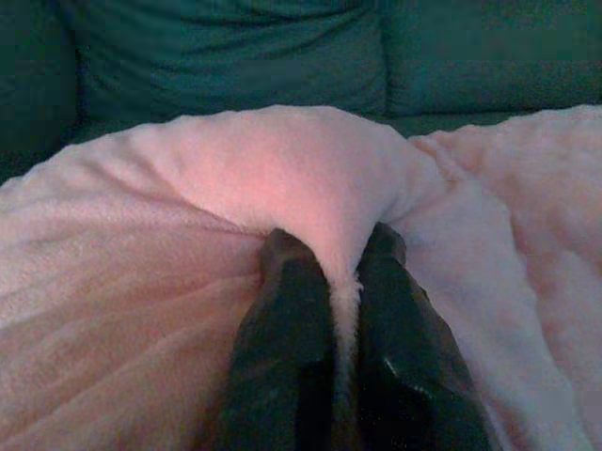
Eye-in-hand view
So how far away from us is the point at 112,110 in this picture? Reply in plain English. Answer: It's roughly 536 mm from the lens.
So how far away from us is the point at 363,320 in this picture? Reply in plain English. Answer: It's roughly 64 mm from the lens.
So how far away from us is the point at 86,314 in this picture? Reply in plain English. Answer: It's roughly 80 mm from the lens.
So how far away from us is the point at 167,313 in this picture? Reply in plain English. Answer: It's roughly 83 mm from the lens.
So how far away from us is the point at 259,35 in this picture? Reply in plain English. Answer: It's roughly 556 mm from the lens.
So how far away from us is the point at 483,269 in this picture? Reply in plain English. Answer: It's roughly 105 mm from the lens.
Can you measure the point at 86,314 to the point at 483,269? Reply in plain English. Answer: Close to 99 mm.
Please report the distance between the lens and the point at 510,132. Reply in plain English. Answer: I'd estimate 194 mm.
